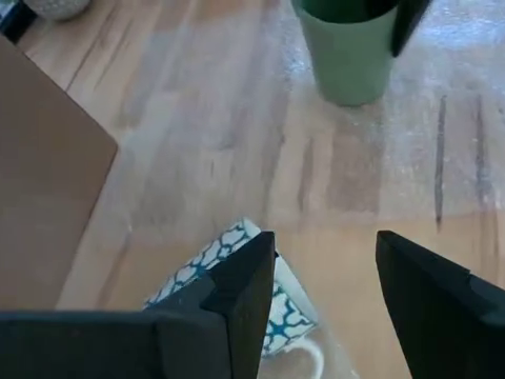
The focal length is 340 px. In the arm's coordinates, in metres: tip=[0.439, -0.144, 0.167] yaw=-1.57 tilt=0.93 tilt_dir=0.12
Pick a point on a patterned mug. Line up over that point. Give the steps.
Patterned mug: pixel (284, 312)
Where the gripper would land: (342, 338)
Error right in the picture ≈ -0.029 m
Error up in the picture ≈ 0.003 m
Picture right, in the arm's axes = (cos(yaw), sin(yaw)) = (cos(-1.57), sin(-1.57)) = (0.001, -1.000)
Picture up, in the arm's axes = (-sin(yaw), cos(yaw)) = (1.000, 0.001)
Move = error right × picture right + error up × picture up = -0.029 × (0.001, -1.000) + 0.003 × (1.000, 0.001) = (0.003, 0.029) m
Target = tip + move = (0.439, -0.144) + (0.003, 0.029) = (0.442, -0.115) m
Distance to move = √(0.003² + 0.029²) = 0.029 m
Lined up before moving (within 0.02 m)? 0.029 ≥ 0.02, so no
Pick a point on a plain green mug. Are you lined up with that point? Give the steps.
Plain green mug: pixel (349, 53)
Where the gripper would land: (342, 338)
Error right in the picture ≈ 0.027 m
Error up in the picture ≈ 0.204 m
Picture right, in the arm's axes = (cos(yaw), sin(yaw)) = (cos(-1.57), sin(-1.57)) = (0.001, -1.000)
Picture up, in the arm's axes = (-sin(yaw), cos(yaw)) = (1.000, 0.001)
Move = error right × picture right + error up × picture up = 0.027 × (0.001, -1.000) + 0.204 × (1.000, 0.001) = (0.204, -0.027) m
Target = tip + move = (0.439, -0.144) + (0.204, -0.027) = (0.643, -0.171) m
Distance to move = √(0.204² + (-0.027)²) = 0.206 m
Lined up (within 0.02 m)? 0.206 ≥ 0.02, so no
